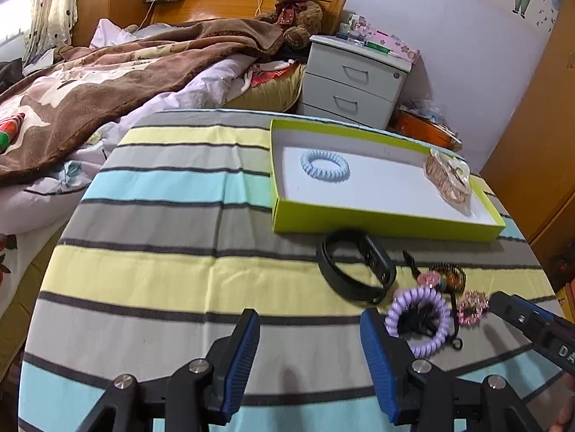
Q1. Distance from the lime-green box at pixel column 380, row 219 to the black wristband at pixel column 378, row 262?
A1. 39 mm.

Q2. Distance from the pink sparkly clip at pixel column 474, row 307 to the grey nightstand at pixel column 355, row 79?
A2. 961 mm.

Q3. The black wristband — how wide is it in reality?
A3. 66 mm.

